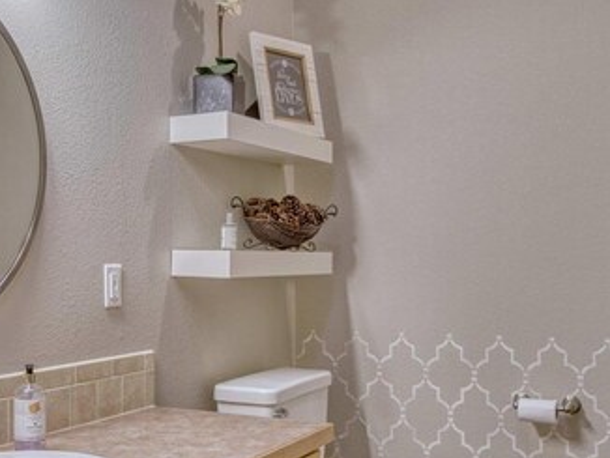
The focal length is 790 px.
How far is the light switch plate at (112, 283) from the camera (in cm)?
203.3
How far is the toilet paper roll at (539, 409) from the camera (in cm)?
253.1
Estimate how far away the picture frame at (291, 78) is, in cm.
264.8
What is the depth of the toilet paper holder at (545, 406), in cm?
252.7
